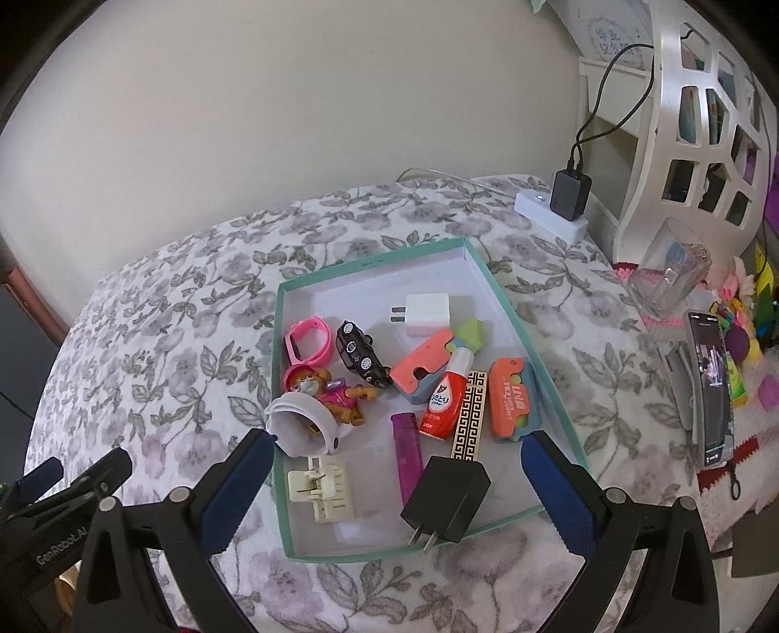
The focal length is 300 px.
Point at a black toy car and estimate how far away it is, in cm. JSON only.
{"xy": [353, 344], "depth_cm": 27.0}
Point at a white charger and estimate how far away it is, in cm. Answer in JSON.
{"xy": [426, 310], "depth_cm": 28.8}
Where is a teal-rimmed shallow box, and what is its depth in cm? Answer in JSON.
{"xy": [361, 291], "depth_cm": 35.4}
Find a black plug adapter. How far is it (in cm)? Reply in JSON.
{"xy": [572, 185], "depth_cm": 31.2}
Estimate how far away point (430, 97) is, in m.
0.413
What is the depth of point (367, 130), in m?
0.467
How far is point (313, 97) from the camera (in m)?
0.403
